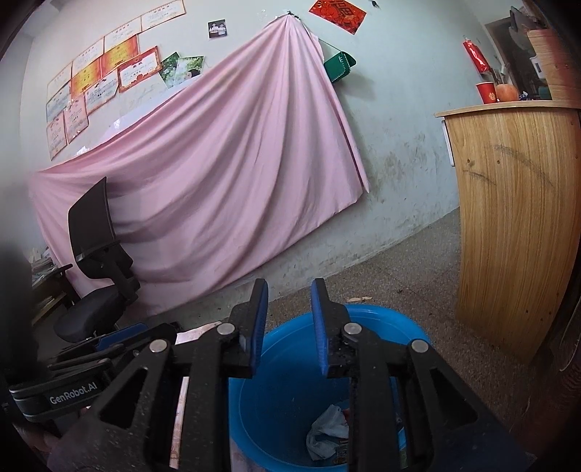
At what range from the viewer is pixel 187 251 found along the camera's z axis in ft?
3.315

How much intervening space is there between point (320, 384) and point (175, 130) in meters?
1.106

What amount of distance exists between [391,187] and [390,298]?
2.196ft

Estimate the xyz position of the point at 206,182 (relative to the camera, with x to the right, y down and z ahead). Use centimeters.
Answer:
(-36.7, -22.7, 96.9)

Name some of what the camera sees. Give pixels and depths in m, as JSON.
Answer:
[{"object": "pink-draped wall", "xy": [218, 163], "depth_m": 0.961}, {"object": "blue bucket", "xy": [291, 392], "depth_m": 0.321}]

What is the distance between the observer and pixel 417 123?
1.154 metres

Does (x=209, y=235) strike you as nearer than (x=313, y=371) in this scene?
No

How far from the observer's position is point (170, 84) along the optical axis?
85.8 centimetres

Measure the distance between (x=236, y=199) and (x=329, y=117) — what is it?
23.97 inches

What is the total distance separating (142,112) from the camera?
0.848m

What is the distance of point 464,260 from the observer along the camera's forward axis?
53.0 centimetres

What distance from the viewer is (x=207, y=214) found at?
100.4 centimetres

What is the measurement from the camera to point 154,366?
54mm

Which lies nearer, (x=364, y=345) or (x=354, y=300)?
(x=364, y=345)

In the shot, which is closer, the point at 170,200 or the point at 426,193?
the point at 170,200

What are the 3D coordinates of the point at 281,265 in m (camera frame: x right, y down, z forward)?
(-0.028, 0.187, 1.198)

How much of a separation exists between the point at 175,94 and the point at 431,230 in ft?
5.657

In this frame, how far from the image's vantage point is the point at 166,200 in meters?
0.945
